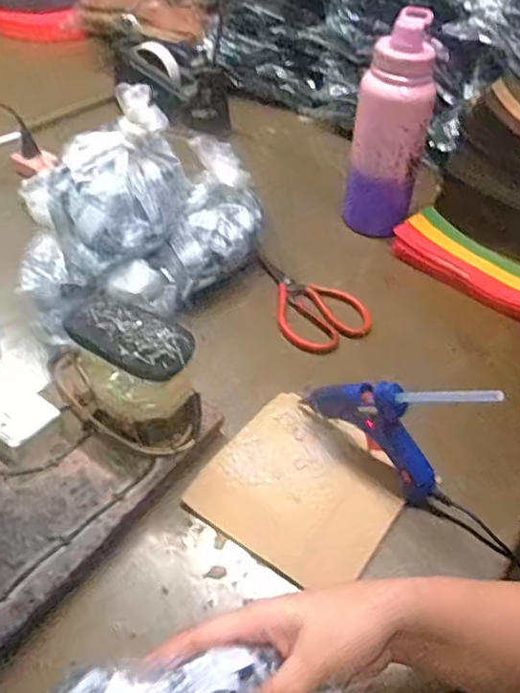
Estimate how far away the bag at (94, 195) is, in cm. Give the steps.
Edge pixels: (28, 213), (168, 119)
Physical size ≈ 17.7 cm
Size in pixels = √((168 − 28)² + (213 − 119)²) = 169 px
Focal length ≈ 590 px
Depth = focal length × physical size ÷ size in pixels = 590 × 17.7 ÷ 169 = 61.8 cm
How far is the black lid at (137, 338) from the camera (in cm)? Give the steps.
Edge pixels: (69, 312), (188, 362)
Physical size ≈ 10.1 cm
Size in pixels = √((188 − 69)² + (362 − 312)²) = 129 px
Depth = focal length × physical size ÷ size in pixels = 590 × 10.1 ÷ 129 = 46.2 cm
